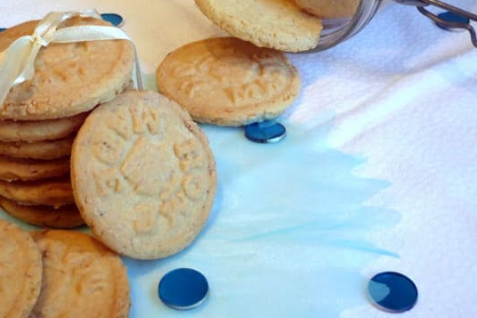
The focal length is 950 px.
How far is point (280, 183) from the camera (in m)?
0.402
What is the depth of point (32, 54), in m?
0.361
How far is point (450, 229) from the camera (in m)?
0.381
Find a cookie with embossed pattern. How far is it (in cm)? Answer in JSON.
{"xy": [57, 75], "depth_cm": 36.1}
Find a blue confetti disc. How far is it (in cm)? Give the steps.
Position in the image: (183, 289)
Edge pixels: (158, 290), (207, 287)
Size in pixels = sqrt((207 - 158)^2 + (290 - 287)^2) = 49 px
Actual size ≈ 1.8 cm
Distance = focal length * actual size / size in pixels = 950 * 1.8 / 49 = 34.9 cm
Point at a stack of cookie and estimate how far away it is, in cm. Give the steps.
Position in the image: (42, 121)
Edge pixels: (4, 210), (84, 18)
Size in pixels = sqrt((84 - 4)^2 + (210 - 18)^2) = 208 px
Actual size ≈ 8.0 cm
Distance = focal length * actual size / size in pixels = 950 * 8.0 / 208 = 36.5 cm
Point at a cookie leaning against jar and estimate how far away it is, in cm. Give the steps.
Position in the image: (142, 175)
Edge pixels: (126, 92), (158, 257)
Size in pixels = sqrt((158 - 126)^2 + (257 - 92)^2) = 168 px
Actual size ≈ 6.5 cm
Distance = focal length * actual size / size in pixels = 950 * 6.5 / 168 = 36.8 cm
